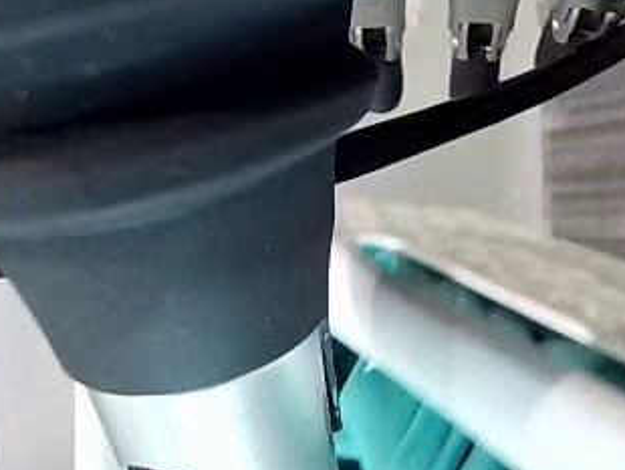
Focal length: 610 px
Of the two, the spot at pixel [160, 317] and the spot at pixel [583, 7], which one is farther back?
The spot at pixel [583, 7]
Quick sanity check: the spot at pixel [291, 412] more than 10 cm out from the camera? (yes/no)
No
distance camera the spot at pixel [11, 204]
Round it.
About 4 cm
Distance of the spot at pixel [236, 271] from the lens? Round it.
About 5 cm
